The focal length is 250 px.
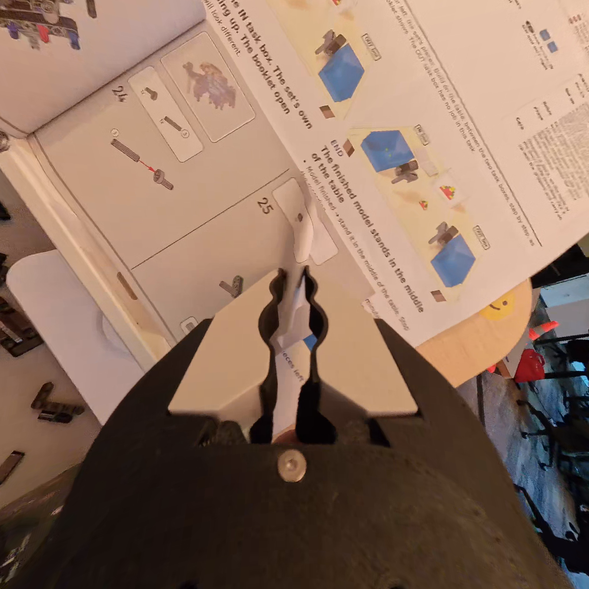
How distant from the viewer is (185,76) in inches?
5.50

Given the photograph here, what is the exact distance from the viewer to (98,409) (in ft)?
0.825

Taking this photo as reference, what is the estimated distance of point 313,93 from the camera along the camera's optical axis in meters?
0.144

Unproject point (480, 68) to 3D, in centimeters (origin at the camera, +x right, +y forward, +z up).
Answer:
(11.7, 15.5, 14.2)

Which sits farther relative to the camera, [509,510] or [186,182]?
[186,182]

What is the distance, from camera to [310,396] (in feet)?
0.514

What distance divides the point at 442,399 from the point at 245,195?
0.445 ft

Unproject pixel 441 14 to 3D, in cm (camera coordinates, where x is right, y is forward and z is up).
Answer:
(9.0, 15.2, 17.2)

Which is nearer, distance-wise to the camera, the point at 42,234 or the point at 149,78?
the point at 149,78

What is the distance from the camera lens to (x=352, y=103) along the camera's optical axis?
5.70 inches

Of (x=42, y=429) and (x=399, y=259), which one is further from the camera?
(x=42, y=429)

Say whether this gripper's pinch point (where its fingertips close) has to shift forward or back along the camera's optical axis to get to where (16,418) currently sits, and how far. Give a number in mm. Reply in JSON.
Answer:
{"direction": "forward", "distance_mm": 68}

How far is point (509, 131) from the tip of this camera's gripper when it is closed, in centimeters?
16.1

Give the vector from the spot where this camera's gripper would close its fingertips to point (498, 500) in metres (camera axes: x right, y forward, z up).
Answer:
(0.039, -0.104, -0.055)

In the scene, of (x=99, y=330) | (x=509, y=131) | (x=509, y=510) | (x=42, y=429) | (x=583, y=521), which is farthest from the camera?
(x=583, y=521)

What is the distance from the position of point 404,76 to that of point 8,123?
22.1 cm

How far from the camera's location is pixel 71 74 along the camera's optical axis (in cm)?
13.0

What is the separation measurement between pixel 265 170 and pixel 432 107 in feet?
0.352

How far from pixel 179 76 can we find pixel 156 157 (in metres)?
0.046

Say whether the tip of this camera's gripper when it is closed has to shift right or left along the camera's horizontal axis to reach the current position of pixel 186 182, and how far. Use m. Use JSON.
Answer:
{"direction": "left", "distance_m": 0.063}

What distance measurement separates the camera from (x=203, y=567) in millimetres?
38

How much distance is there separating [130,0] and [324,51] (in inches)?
3.99

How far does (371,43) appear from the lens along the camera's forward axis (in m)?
0.145

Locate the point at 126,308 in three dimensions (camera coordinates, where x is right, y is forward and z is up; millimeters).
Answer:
(-98, 145, -8)

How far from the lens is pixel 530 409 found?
113.52 inches

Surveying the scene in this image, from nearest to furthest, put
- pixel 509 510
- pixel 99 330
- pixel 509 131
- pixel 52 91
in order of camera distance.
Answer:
1. pixel 509 510
2. pixel 52 91
3. pixel 509 131
4. pixel 99 330
